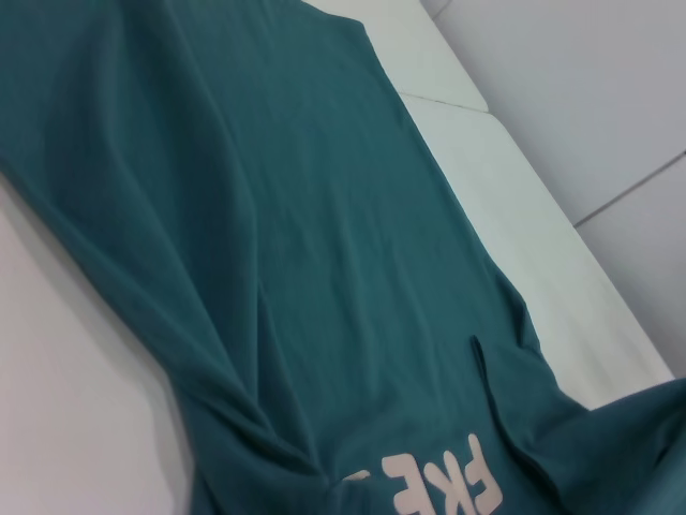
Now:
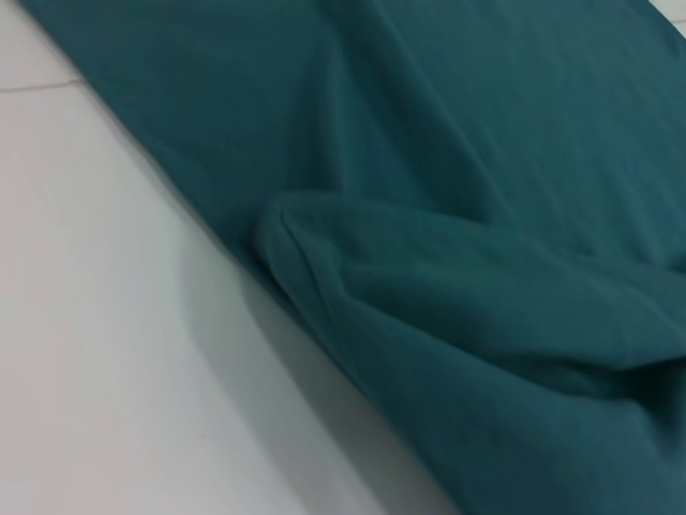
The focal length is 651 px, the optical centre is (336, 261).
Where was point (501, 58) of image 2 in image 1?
[260, 71]
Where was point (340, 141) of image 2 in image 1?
[107, 89]
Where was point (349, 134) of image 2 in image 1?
[117, 86]
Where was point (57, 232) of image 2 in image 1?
out of view
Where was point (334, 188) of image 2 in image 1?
[95, 125]
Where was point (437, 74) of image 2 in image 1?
[204, 65]
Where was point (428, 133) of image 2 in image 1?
[188, 107]
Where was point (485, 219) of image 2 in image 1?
[226, 186]
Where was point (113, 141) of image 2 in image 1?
out of view
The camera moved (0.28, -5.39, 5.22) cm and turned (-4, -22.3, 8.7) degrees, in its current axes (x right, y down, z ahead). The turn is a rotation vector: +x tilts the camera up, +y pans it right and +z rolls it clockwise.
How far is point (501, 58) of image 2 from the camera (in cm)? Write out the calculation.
Same point in image 1: (260, 71)
Lens distortion: small
With the camera's turn undone = (260, 71) rotated by (4, 22.3, -8.7) degrees = (485, 10)
Shift in y = 10 - 58 = -48 px
Pixels from centre = 10 - 261 = -251 px
Depth = (focal length · move down - pixels from centre · move ahead) / shift = (651 · (-5.39) - (-251) · 5.22) / (-48) = (-3508.89 - (-1310.22)) / (-48) = -2198.67 / (-48) = 45.8 cm
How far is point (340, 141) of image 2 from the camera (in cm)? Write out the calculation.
Same point in image 1: (107, 89)
Lens distortion: small
With the camera's turn undone = (107, 89) rotated by (4, 22.3, -8.7) degrees = (341, 68)
Shift in y = 68 - 141 = -73 px
Pixels from centre = 68 - 261 = -193 px
Depth = (focal length · move down - pixels from centre · move ahead) / shift = (651 · (-5.39) - (-193) · 5.22) / (-73) = (-3508.89 - (-1007.46)) / (-73) = -2501.43 / (-73) = 34.3 cm
